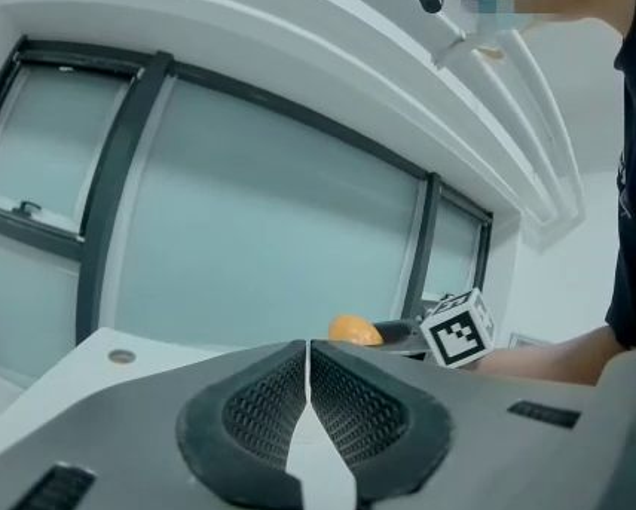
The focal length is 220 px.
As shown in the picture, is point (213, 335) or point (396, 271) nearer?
point (213, 335)

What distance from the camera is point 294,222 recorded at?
1.104 metres

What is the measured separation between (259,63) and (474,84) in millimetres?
983

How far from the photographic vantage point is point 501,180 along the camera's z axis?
1.401 meters

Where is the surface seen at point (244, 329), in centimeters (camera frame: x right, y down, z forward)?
(-35.9, 37.4, 106.2)

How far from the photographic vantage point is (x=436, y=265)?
1601 mm

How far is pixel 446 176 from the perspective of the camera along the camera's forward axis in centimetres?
138.6

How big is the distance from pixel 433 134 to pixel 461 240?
1078 mm

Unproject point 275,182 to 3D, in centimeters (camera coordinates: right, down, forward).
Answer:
(-20.6, -35.4, 103.8)

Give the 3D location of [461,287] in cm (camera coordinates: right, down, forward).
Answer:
(125.5, 30.7, 180.3)

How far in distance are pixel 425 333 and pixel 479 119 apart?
1411 millimetres

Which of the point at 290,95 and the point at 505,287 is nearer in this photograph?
the point at 290,95

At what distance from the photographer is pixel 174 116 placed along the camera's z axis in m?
0.793

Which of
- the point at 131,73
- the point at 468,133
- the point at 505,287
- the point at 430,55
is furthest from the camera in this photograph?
the point at 505,287

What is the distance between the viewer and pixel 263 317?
109.7 cm

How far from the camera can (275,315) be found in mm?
1122

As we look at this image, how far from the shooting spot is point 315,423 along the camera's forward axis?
1.445 ft

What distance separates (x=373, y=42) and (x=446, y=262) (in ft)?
5.121

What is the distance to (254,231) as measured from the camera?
1.027 meters

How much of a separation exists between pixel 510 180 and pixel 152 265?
8.030 ft

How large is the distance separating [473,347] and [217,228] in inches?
39.03

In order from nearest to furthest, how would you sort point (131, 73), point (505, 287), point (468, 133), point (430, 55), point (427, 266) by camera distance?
point (131, 73) → point (430, 55) → point (468, 133) → point (427, 266) → point (505, 287)

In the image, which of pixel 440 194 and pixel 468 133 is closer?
pixel 468 133
